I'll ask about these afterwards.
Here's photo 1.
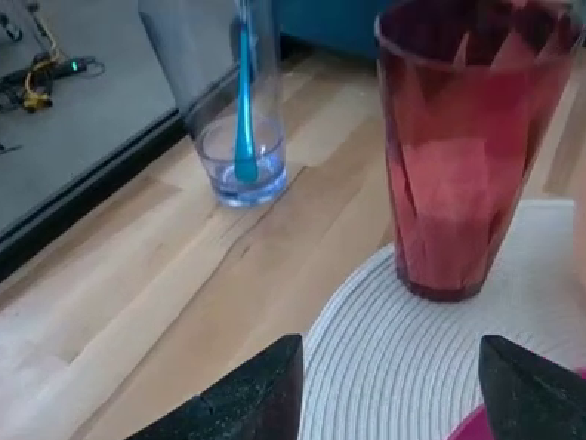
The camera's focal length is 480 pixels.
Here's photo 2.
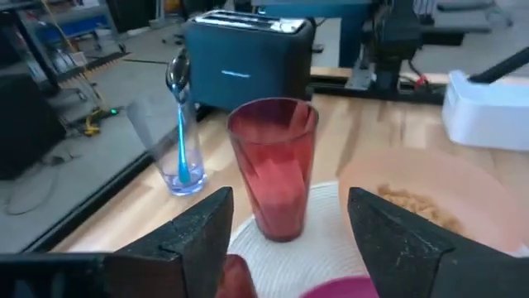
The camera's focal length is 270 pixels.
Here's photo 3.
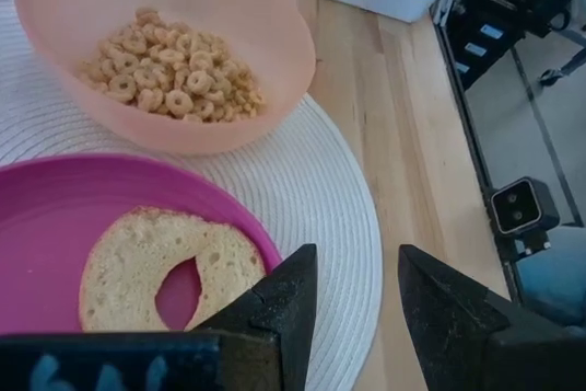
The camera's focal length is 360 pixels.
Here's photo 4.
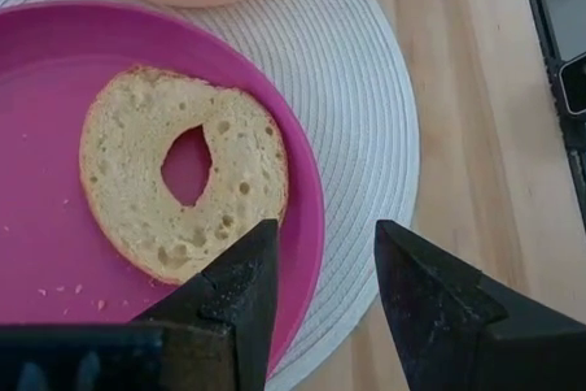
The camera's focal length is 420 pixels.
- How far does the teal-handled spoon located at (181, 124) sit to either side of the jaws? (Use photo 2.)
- left by 12.4 centimeters
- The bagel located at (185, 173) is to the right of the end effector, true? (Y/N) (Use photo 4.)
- N
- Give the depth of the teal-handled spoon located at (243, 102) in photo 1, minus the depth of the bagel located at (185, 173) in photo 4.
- 12.2 centimeters
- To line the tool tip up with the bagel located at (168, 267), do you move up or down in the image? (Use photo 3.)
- down
